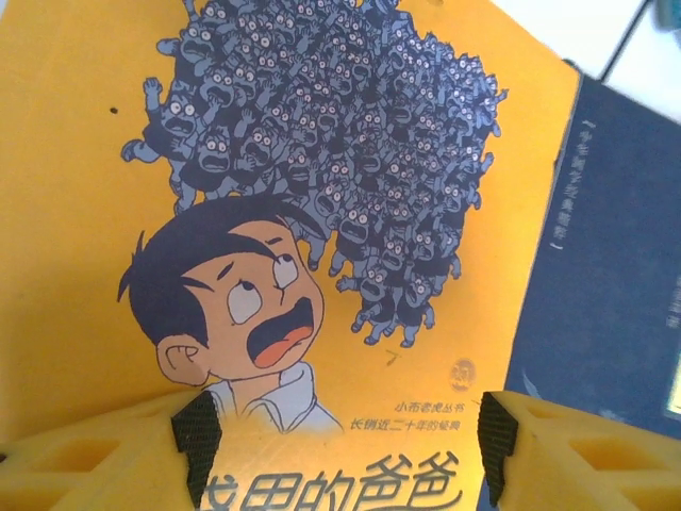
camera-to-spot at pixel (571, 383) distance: 15.3 cm
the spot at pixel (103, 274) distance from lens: 8.7 cm
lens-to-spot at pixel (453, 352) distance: 12.8 cm
